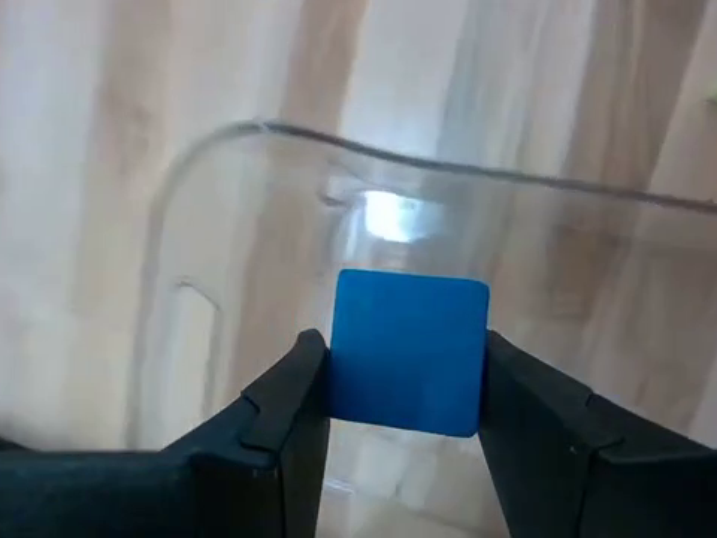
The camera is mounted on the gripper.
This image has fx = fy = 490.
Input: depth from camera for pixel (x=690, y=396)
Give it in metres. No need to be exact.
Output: Its depth is about 0.20 metres.
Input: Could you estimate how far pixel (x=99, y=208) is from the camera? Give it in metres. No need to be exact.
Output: I'd estimate 0.26 metres.
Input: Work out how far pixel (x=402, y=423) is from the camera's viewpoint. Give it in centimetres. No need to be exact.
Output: Estimated at 9 centimetres.
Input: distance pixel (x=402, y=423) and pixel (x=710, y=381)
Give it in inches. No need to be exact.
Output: Just about 7 inches.
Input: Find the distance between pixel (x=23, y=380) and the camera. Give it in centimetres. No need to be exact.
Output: Estimated at 28 centimetres.
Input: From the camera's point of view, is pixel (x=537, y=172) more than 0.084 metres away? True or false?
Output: True
